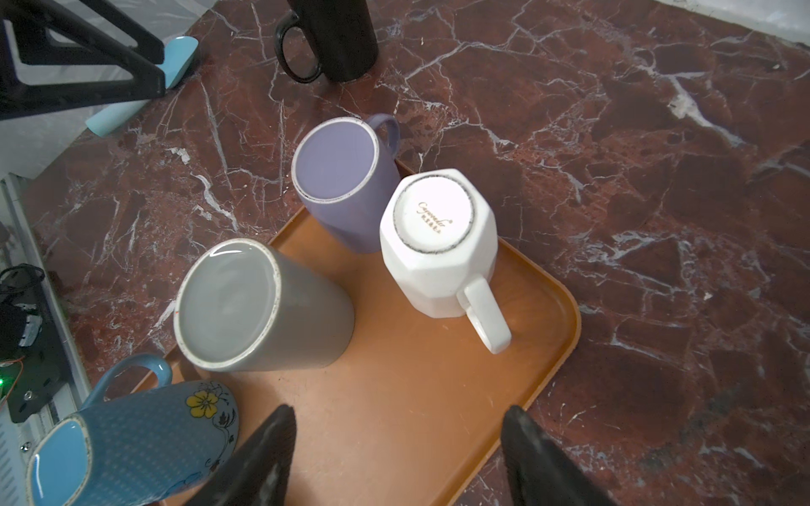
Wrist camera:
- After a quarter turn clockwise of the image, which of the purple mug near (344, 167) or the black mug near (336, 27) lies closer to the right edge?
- The black mug.
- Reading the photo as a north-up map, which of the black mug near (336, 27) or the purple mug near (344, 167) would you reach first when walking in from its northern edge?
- The black mug.
